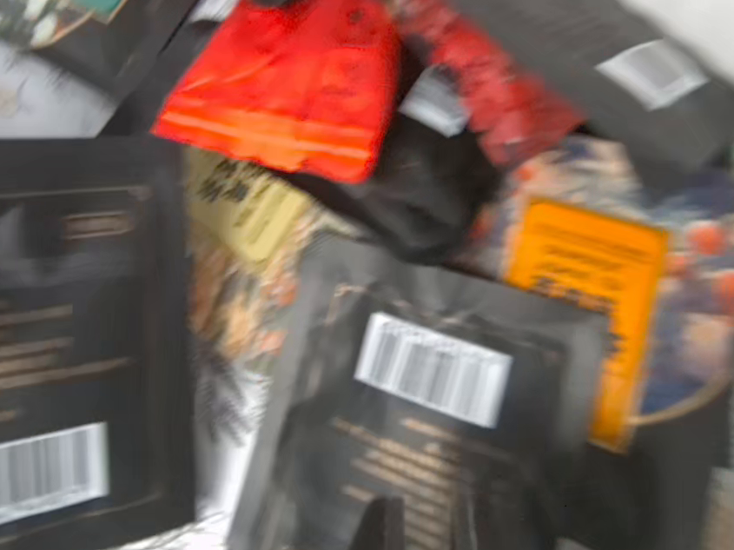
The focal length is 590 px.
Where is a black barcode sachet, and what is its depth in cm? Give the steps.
Position in the image: (436, 370)
Endpoints: (362, 346), (503, 393)
Size in pixels = √((503 − 362)² + (393 − 346)²) = 149 px
Real size ≈ 3.6 cm
Depth = focal length × real size / size in pixels = 590 × 3.6 / 149 = 14.3 cm
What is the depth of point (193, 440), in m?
0.14
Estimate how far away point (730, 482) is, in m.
0.14
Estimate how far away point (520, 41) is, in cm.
12.9
